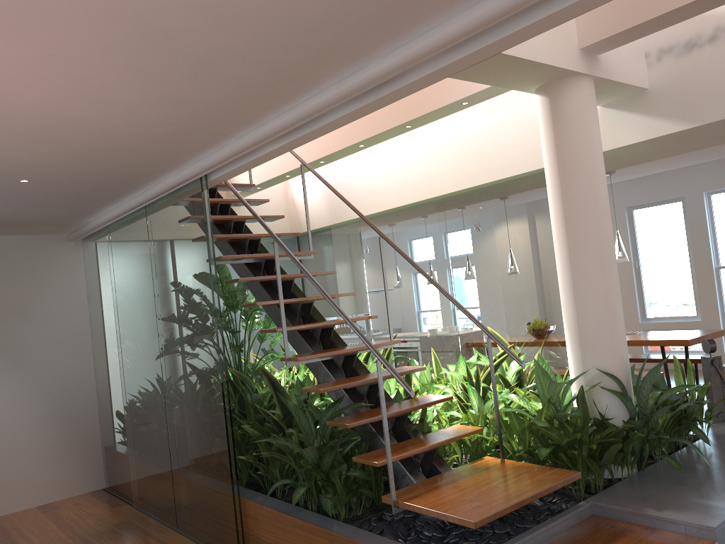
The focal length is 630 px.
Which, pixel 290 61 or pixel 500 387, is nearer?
pixel 290 61

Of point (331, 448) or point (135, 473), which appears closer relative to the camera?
point (331, 448)

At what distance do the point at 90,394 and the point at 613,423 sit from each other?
4512 millimetres

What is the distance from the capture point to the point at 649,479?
326 cm

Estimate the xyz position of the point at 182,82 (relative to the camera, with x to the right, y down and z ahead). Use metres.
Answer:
(-0.67, -0.70, 2.33)

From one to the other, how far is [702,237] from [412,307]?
468cm

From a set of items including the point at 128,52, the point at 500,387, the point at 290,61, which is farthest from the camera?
the point at 500,387

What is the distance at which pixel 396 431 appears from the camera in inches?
138

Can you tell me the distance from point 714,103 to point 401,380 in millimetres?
2533

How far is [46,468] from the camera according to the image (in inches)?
215

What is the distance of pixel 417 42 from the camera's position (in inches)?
83.2

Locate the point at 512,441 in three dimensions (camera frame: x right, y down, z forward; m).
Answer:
(0.83, 0.94, 3.47)

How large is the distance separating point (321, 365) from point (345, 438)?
1.64ft

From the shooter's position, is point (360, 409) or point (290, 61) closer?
point (290, 61)

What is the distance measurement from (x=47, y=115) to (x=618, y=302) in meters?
2.98

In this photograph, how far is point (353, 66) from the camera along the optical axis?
2.37m

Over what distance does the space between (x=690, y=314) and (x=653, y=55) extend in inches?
223

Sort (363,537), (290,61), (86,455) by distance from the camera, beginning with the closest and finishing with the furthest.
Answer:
1. (290,61)
2. (363,537)
3. (86,455)

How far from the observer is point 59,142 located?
9.51ft

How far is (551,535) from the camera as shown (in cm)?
283

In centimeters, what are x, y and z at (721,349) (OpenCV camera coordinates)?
(467, 101, 818)

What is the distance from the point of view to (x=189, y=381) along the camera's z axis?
4025 mm

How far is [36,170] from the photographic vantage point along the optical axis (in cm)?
336
